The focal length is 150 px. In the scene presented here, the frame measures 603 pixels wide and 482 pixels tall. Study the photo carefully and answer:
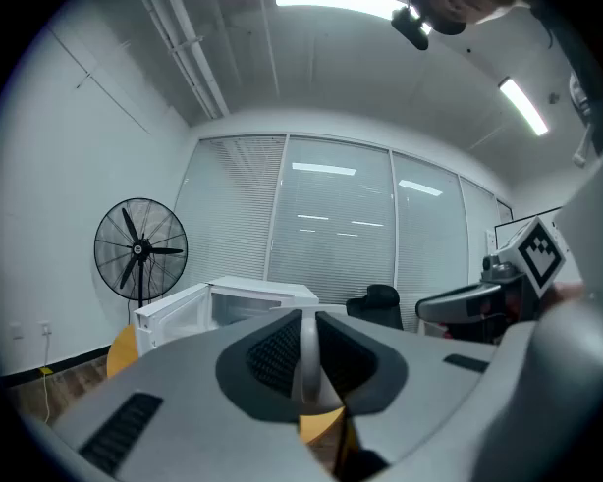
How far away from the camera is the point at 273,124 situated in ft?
4.546

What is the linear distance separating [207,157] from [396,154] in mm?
2075

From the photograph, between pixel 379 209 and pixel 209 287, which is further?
pixel 379 209

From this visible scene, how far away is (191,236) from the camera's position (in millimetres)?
1216

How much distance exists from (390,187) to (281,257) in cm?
122.2

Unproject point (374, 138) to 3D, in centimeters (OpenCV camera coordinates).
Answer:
(80.8, -114.2, 135.1)

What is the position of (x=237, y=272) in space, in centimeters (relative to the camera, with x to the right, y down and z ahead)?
(-53.5, 26.1, 116.7)

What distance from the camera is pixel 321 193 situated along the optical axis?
49.54 inches

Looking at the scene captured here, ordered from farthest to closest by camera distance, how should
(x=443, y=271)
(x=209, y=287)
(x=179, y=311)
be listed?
(x=443, y=271) > (x=209, y=287) > (x=179, y=311)

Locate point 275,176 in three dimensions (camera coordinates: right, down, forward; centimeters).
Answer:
(-24.2, -59.9, 129.4)

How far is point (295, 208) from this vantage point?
1239 millimetres

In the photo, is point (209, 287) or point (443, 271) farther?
point (443, 271)

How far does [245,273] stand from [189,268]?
56.8 cm

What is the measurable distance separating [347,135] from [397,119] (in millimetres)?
924

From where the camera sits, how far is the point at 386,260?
1167 mm

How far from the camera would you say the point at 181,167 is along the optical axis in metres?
1.305

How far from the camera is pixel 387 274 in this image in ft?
3.769

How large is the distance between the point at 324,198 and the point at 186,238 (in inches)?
47.76

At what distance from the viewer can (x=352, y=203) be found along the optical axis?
1.244 m

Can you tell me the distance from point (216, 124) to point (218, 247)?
155.0 cm

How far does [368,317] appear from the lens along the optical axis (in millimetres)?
894

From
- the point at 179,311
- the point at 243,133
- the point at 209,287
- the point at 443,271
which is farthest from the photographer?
the point at 243,133

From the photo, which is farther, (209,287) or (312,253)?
(312,253)
